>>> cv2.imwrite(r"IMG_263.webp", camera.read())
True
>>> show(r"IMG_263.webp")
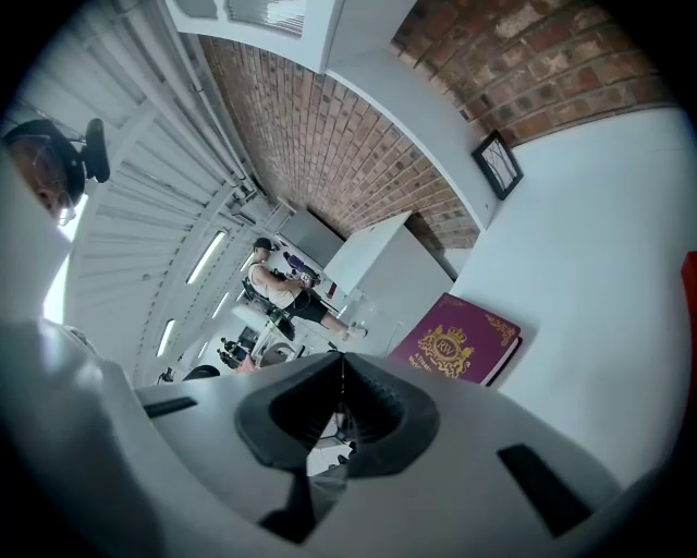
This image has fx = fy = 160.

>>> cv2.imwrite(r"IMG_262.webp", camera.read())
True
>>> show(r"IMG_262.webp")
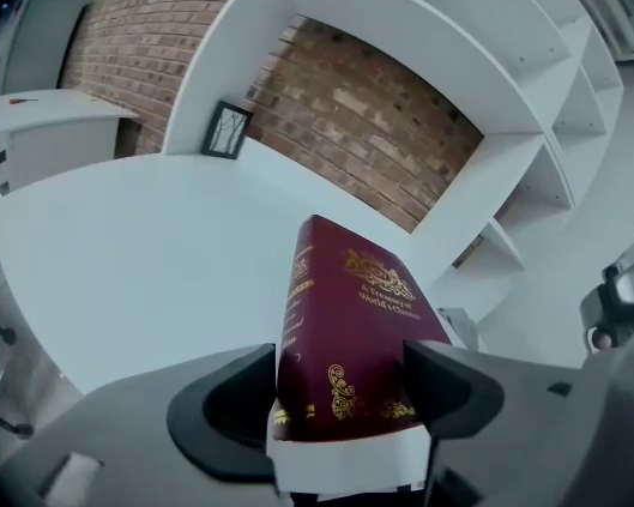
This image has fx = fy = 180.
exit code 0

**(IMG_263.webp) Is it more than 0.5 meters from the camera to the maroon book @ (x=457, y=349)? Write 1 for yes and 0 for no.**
0

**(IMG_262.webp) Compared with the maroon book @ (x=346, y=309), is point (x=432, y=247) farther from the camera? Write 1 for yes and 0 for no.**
1

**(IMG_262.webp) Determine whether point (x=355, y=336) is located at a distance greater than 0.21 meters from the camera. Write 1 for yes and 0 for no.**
0

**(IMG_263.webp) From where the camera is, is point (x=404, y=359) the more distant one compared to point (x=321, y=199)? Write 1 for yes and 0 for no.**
0

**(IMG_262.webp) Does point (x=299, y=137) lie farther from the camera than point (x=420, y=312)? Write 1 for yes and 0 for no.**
1

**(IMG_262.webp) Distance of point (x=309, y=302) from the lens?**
0.114 meters

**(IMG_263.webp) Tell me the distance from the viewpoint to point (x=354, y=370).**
0.087 meters

